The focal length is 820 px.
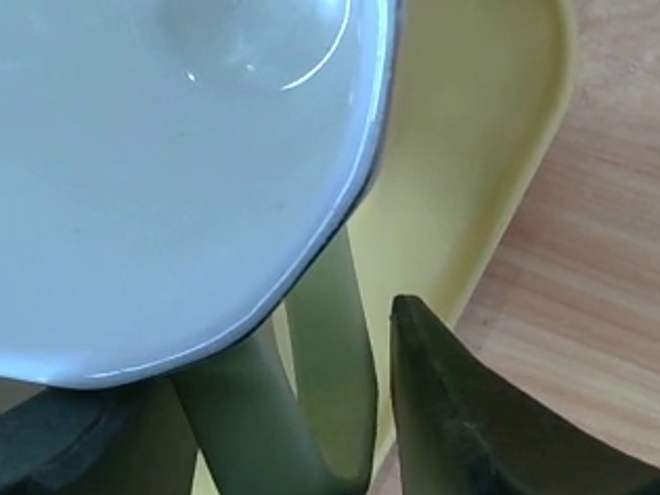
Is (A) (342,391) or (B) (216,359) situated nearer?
(B) (216,359)

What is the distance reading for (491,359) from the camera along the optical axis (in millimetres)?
214

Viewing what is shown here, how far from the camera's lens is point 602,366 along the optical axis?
0.683 feet

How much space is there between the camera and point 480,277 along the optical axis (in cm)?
20.6

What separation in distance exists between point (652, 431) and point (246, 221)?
163 millimetres

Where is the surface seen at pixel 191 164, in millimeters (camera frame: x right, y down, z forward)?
(-16, -10, 93)

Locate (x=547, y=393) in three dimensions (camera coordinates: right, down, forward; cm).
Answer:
(5.7, 3.8, 21.4)

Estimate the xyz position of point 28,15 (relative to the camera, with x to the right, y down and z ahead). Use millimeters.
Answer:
(-36, -27, 94)

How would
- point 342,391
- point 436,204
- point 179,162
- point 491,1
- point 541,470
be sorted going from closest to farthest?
point 541,470 → point 179,162 → point 342,391 → point 491,1 → point 436,204

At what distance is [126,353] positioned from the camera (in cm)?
8.8

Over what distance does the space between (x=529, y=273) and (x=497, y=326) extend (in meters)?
0.02

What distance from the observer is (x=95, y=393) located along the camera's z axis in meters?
0.10

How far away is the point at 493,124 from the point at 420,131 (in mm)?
17

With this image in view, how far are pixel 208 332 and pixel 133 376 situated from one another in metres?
0.01

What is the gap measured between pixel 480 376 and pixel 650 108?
0.11 meters

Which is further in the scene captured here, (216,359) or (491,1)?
(491,1)

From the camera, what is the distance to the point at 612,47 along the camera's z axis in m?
0.18

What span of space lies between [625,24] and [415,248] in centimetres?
7.1

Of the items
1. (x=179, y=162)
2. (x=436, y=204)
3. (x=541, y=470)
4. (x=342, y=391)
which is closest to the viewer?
(x=541, y=470)

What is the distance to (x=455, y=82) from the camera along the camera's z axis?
0.19m

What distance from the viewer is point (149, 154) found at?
0.10 m

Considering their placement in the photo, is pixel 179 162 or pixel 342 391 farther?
pixel 342 391

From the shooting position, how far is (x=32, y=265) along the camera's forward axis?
90 mm
